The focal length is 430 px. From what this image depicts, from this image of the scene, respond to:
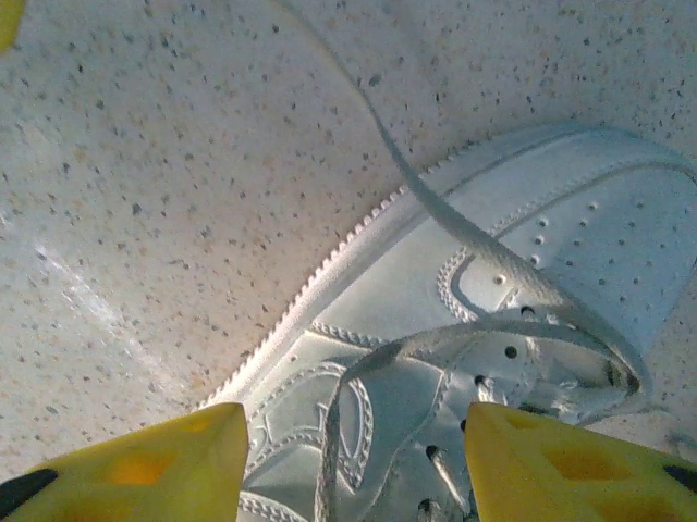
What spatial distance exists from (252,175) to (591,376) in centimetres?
13.7

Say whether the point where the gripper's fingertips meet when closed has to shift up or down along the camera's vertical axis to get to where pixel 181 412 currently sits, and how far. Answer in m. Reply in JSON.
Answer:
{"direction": "down", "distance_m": 0.030}

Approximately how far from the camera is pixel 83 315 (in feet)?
0.556

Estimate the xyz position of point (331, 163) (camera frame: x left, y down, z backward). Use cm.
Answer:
(0.7, -4.1, -17.2)

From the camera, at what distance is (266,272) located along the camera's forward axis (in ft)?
0.582

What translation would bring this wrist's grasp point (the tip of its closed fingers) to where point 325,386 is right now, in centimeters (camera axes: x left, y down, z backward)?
(0.9, 0.2, -3.6)

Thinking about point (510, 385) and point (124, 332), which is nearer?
point (510, 385)

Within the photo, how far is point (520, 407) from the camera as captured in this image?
0.404 ft

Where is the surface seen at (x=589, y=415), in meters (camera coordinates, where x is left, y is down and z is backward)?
(-0.076, 0.048, -0.133)

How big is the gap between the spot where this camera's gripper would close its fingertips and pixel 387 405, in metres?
0.033

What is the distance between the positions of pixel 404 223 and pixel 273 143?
0.198 ft

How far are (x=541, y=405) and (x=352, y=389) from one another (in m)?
0.055

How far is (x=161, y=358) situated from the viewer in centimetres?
17.9

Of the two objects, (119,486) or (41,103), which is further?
(41,103)

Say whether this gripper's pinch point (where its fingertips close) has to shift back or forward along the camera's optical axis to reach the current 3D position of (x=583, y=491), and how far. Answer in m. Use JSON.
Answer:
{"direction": "back", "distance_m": 0.035}

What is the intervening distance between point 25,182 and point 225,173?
72mm

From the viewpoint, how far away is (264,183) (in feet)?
0.554

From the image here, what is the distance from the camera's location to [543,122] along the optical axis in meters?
0.181

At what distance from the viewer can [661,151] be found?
0.472 ft

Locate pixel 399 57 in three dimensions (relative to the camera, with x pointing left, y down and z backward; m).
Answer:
(-0.019, -0.082, -0.166)

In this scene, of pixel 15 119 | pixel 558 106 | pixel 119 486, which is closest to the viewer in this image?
pixel 119 486

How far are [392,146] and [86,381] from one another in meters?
0.160

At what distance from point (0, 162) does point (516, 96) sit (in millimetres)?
200

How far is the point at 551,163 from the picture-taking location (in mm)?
148

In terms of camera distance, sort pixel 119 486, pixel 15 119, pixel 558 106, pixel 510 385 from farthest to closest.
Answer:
pixel 558 106, pixel 15 119, pixel 510 385, pixel 119 486

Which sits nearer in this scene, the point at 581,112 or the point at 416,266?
the point at 416,266

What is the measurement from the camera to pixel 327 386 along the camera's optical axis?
12.9cm
